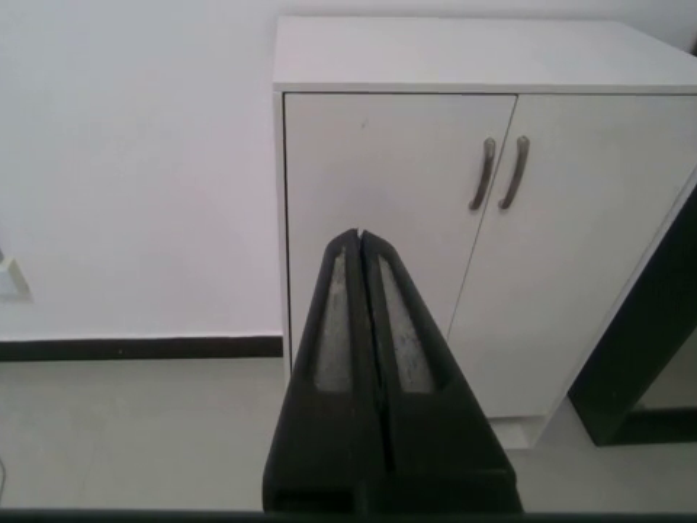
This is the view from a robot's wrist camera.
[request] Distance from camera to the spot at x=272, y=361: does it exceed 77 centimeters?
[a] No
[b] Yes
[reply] b
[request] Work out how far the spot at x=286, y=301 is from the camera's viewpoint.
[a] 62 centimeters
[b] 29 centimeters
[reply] a
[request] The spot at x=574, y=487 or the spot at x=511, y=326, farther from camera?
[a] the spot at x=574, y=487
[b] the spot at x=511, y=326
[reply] a
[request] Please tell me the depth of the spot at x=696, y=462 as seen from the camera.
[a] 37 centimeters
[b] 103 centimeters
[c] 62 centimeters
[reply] b
